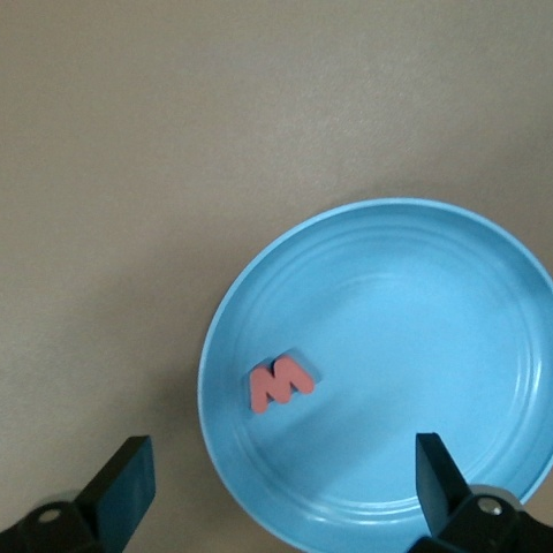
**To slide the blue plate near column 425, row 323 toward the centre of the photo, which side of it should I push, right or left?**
Right.

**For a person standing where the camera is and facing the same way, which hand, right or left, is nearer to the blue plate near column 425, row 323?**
Right.

